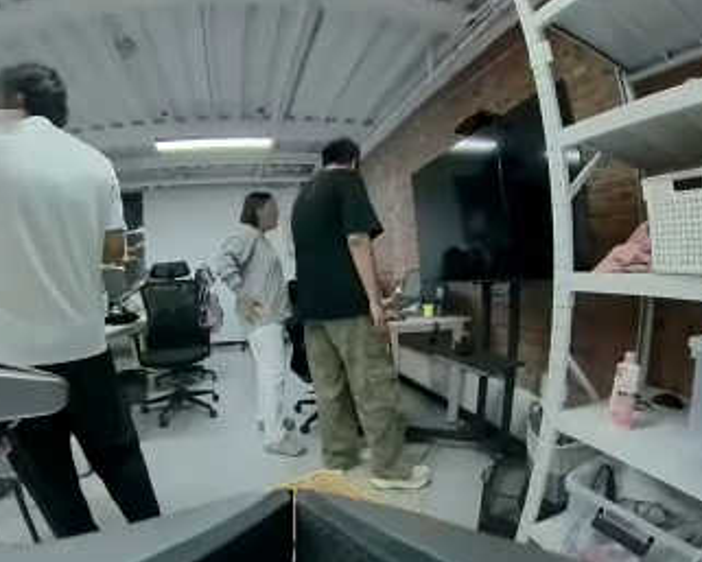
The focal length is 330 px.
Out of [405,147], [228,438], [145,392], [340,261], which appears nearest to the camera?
[340,261]

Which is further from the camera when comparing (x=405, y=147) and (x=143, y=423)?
(x=405, y=147)

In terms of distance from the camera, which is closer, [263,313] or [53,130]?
[53,130]

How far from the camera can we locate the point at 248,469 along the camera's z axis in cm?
160.5

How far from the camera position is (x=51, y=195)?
2.053ft

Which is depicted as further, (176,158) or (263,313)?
(176,158)

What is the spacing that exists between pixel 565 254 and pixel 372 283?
75.5 cm

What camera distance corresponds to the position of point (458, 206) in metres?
1.74

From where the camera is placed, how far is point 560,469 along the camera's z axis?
1.07m

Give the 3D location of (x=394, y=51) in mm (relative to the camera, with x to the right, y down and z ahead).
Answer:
(410, -1949, 2636)

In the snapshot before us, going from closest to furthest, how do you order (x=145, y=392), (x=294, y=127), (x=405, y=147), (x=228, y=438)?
(x=228, y=438)
(x=145, y=392)
(x=405, y=147)
(x=294, y=127)

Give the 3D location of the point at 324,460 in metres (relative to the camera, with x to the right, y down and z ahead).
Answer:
(-0.126, 0.988, 1.651)

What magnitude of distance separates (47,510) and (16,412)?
991 millimetres

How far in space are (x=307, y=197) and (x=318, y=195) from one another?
0.08m

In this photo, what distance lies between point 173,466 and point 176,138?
3.14 meters

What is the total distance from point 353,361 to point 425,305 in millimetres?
991

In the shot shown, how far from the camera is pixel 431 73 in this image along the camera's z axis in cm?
238.2

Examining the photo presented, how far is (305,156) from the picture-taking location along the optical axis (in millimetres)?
4573

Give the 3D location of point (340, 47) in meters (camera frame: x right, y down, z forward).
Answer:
(-0.038, -1.949, 2.557)

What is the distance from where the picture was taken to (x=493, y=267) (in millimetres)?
1499

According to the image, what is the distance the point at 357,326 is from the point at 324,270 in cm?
29.6

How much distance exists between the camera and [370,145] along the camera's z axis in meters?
3.77

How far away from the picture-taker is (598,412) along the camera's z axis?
91.0 centimetres
